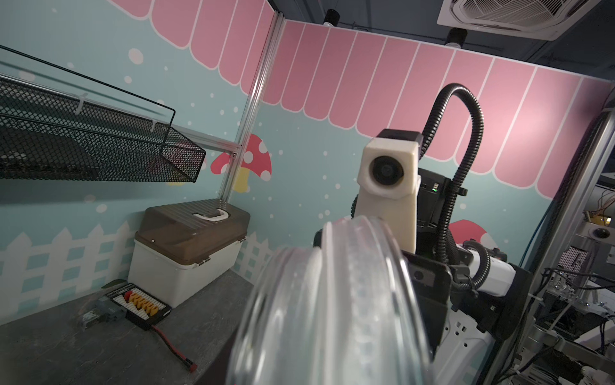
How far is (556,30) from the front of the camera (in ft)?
5.53

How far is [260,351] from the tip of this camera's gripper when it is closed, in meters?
0.04

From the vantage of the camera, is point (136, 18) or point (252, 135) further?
point (252, 135)

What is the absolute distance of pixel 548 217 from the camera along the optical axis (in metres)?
0.56

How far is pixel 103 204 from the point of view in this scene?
0.54m

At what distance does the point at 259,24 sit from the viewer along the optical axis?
78.5 cm

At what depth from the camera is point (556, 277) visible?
525mm

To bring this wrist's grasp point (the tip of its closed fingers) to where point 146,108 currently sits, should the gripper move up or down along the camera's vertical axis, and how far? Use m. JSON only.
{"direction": "up", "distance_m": 0.237}

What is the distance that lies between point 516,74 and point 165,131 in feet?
3.20

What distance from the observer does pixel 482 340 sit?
14.56 inches

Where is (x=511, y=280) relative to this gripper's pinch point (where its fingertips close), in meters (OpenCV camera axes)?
(0.323, 0.090, 0.250)

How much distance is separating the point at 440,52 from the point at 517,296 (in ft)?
2.10

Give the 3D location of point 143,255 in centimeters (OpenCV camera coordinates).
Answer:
(-44.8, 17.1, 57.7)

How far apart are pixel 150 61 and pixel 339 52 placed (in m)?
0.57

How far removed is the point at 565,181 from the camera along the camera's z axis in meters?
0.56

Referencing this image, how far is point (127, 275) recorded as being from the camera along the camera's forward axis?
2.135 feet

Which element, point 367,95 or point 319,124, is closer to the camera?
point 367,95

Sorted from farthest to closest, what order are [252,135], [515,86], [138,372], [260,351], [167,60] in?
[252,135]
[515,86]
[167,60]
[138,372]
[260,351]

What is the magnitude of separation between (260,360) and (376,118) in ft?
2.45

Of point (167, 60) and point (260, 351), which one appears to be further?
point (167, 60)

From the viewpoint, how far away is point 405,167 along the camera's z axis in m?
0.13

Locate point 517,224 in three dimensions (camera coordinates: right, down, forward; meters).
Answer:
(0.575, 0.098, 0.596)

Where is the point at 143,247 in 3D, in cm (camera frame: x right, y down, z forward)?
(-44.3, 15.1, 57.2)

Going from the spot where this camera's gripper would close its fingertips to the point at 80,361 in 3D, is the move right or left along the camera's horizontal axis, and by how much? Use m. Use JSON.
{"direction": "left", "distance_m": 0.434}

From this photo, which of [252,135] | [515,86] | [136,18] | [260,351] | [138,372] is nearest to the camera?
[260,351]

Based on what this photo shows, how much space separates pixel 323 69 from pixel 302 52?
0.361 feet

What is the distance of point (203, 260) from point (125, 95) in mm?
428
